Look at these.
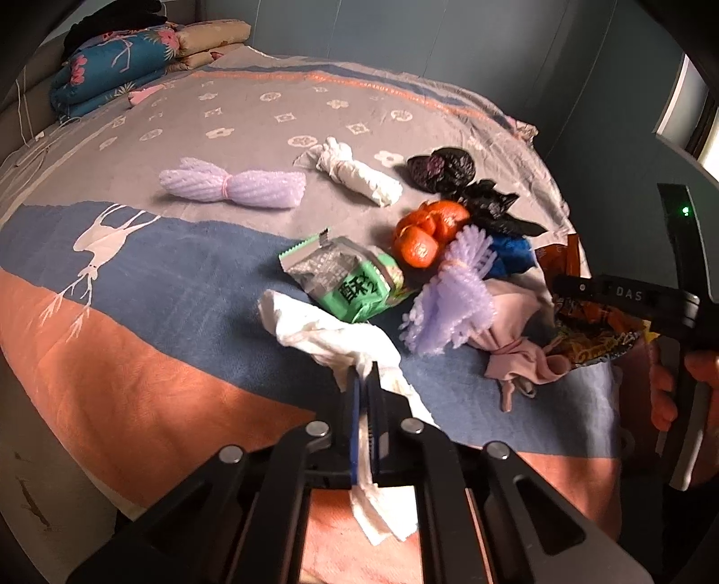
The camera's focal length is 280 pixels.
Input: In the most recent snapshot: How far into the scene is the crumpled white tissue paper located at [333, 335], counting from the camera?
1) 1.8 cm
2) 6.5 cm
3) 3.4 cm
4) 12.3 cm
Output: 4
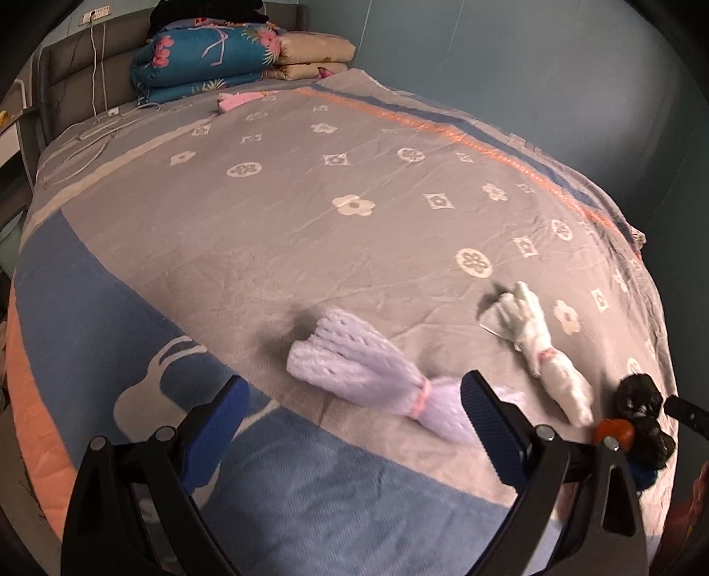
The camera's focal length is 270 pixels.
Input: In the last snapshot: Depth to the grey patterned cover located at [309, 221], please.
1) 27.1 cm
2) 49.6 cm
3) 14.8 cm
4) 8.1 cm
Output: 1
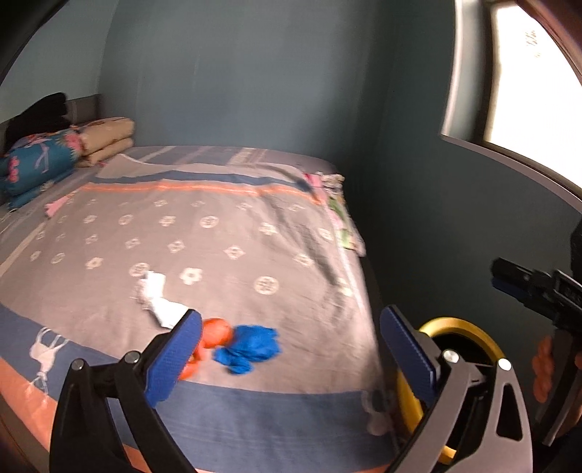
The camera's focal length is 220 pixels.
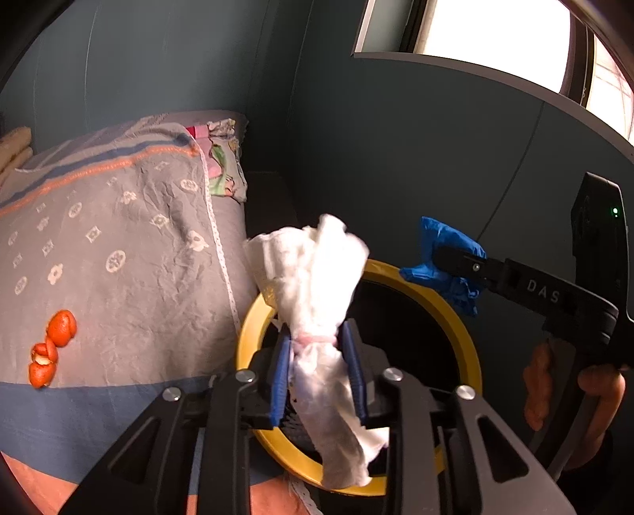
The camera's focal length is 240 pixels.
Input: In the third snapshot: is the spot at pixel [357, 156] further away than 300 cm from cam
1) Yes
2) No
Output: 2
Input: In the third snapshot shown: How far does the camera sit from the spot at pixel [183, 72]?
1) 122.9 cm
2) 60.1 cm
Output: 1
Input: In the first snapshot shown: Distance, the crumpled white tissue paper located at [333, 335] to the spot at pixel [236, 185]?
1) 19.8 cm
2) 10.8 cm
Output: 1
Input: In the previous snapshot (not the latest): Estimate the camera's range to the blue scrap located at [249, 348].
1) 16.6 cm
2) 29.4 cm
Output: 2
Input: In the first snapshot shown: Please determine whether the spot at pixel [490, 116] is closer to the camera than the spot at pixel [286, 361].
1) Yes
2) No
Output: 2
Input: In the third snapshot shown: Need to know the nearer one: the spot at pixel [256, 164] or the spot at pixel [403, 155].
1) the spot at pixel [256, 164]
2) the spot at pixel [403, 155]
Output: 1
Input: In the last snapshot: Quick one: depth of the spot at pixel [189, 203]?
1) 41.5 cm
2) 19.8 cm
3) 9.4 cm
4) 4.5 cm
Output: 1
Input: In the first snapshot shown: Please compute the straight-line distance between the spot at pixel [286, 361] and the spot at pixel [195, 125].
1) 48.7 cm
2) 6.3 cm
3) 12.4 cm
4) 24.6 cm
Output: 1
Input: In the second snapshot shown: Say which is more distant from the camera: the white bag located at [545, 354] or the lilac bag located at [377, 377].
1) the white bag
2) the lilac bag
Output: 1
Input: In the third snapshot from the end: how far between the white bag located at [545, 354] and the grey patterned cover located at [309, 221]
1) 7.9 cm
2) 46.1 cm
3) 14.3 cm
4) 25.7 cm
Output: 4
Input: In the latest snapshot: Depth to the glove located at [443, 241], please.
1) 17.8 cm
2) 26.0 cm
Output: 1
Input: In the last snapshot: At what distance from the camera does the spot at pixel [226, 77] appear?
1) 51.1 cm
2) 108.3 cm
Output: 2
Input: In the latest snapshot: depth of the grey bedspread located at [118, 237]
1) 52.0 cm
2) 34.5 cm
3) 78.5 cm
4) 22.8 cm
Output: 2
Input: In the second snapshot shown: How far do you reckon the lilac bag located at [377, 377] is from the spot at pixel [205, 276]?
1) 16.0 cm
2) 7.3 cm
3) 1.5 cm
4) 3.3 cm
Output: 1
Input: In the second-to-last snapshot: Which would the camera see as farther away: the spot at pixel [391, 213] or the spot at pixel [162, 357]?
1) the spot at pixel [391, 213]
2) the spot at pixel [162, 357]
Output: 1
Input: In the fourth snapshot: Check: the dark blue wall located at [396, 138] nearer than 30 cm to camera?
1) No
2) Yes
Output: 1
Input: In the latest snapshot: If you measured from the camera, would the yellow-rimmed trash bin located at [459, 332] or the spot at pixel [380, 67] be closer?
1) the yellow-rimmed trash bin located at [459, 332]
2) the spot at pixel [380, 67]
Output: 1
